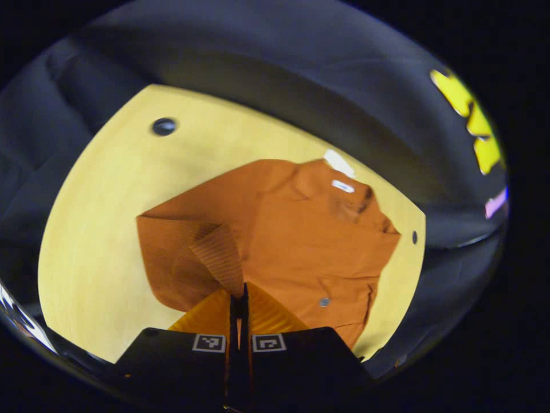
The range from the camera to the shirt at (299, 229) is 32 centimetres.
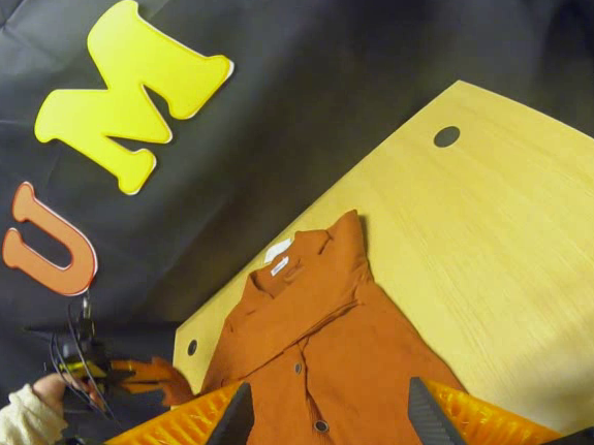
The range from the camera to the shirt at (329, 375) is 45 centimetres.
